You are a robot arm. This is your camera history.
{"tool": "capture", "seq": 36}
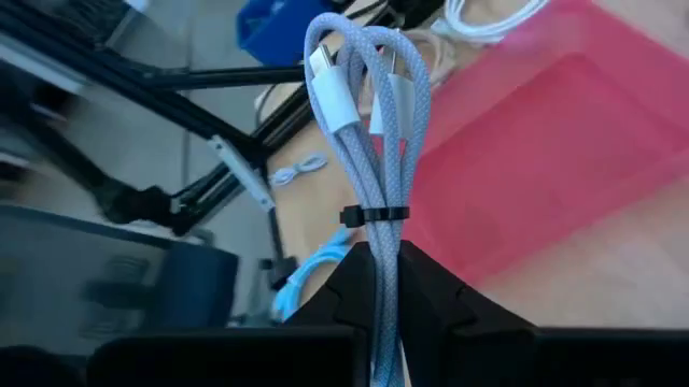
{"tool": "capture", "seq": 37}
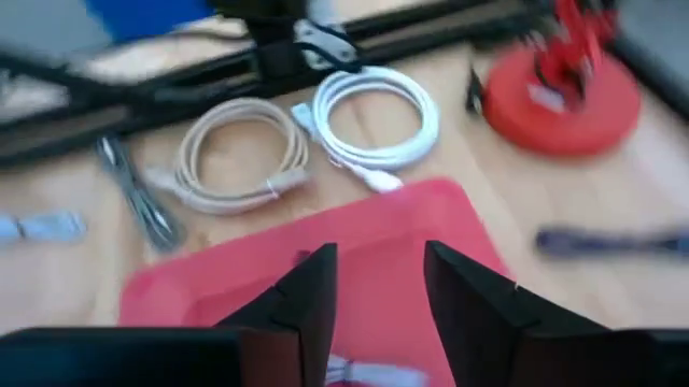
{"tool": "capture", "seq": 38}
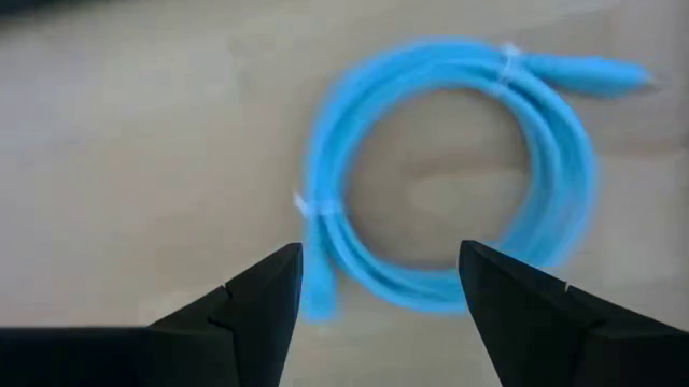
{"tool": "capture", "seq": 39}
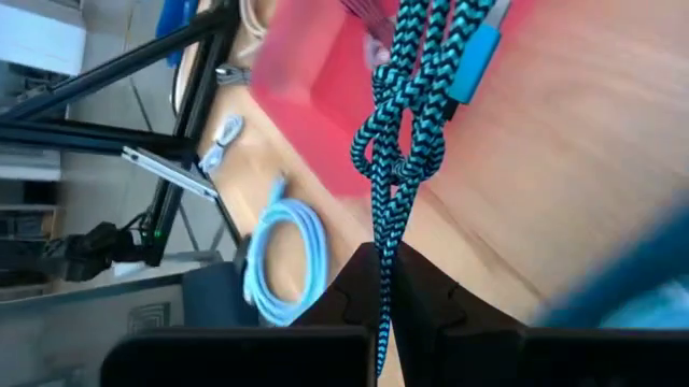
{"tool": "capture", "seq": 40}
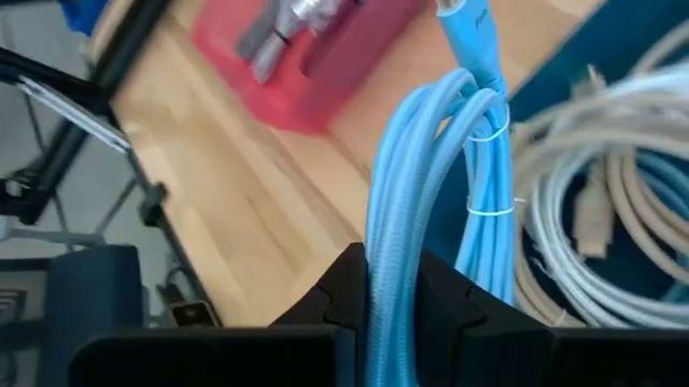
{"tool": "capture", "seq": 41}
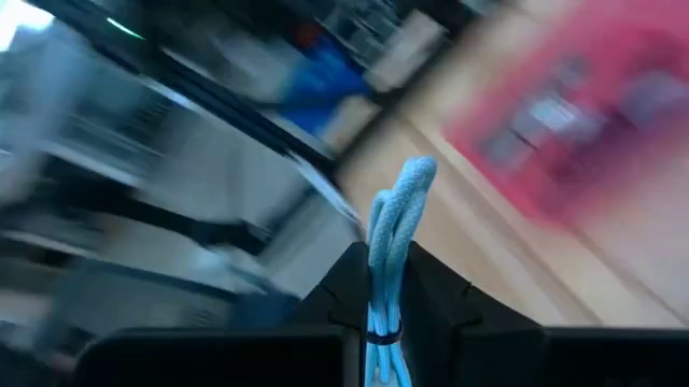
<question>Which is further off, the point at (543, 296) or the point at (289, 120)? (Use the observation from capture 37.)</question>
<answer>the point at (289, 120)</answer>
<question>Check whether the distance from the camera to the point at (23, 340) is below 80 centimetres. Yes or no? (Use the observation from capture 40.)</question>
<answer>no</answer>
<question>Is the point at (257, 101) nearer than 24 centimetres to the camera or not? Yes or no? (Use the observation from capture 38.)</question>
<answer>yes</answer>
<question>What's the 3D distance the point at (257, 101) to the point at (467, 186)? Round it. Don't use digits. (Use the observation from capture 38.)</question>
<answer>twelve centimetres</answer>
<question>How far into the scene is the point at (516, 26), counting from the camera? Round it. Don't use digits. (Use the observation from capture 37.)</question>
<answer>forty-one centimetres</answer>
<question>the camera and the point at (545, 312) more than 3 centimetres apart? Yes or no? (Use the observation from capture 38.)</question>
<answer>yes</answer>
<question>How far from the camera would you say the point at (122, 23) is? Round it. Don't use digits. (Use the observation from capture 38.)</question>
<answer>seventeen centimetres</answer>
